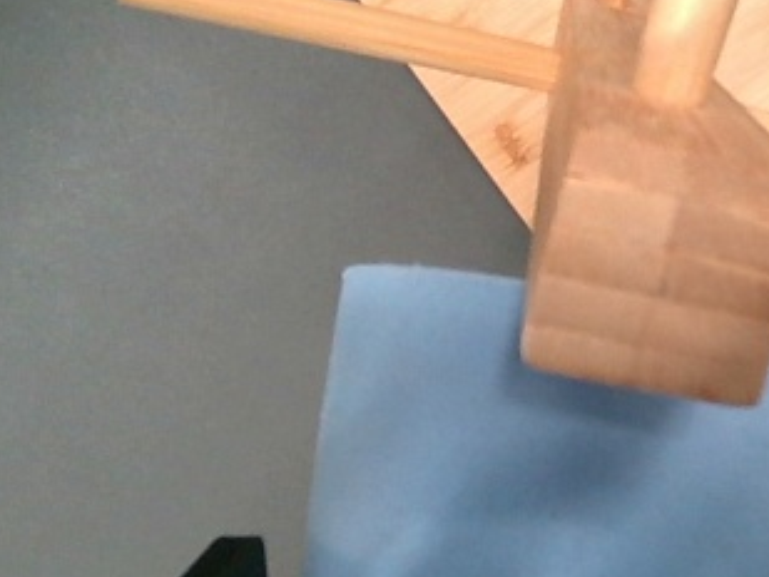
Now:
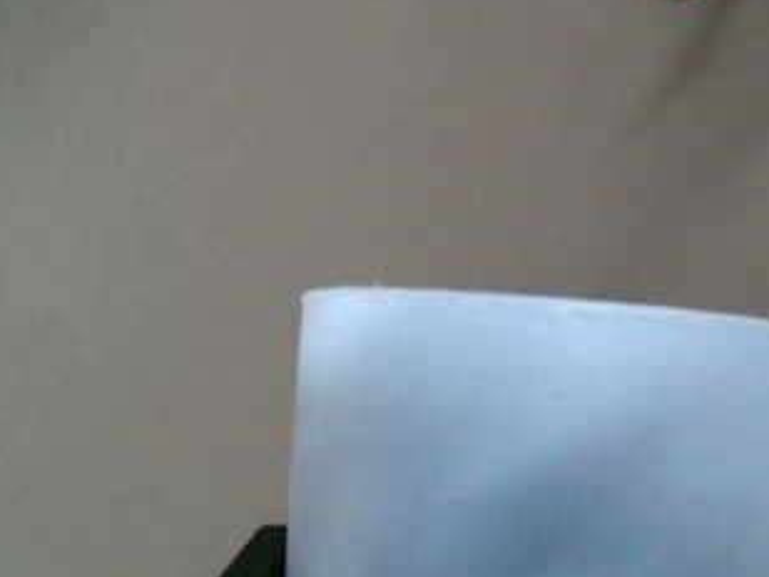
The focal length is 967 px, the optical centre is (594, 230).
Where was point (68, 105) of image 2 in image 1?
out of view
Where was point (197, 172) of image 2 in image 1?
[41, 435]
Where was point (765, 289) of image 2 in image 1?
hidden
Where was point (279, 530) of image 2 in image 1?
on the gripper
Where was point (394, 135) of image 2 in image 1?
[236, 395]
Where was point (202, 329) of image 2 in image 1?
out of view
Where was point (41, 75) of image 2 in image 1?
out of view
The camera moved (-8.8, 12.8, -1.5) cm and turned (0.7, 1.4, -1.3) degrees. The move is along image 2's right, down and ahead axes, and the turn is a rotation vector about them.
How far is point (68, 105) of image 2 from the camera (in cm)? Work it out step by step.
Same point in image 1: out of view, so can't triangulate
Estimated depth ≈ 46.3 cm
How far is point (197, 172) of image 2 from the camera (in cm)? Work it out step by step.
Same point in image 1: (41, 435)
Lens distortion: small
Without the rotation = (41, 435) rotated by (-0.7, -1.4, 1.3) degrees = (3, 437)
Disparity in y = 437 − 172 = 265 px
Pixels from centre = 437 − 230 = 207 px
Depth = (focal length × move down − pixels from centre × move ahead) / disparity = (967 × 12.8 − 207 × (-1.5)) / 265 = (12377.6 − (-310.5)) / 265 = 12688.1 / 265 = 47.9 cm
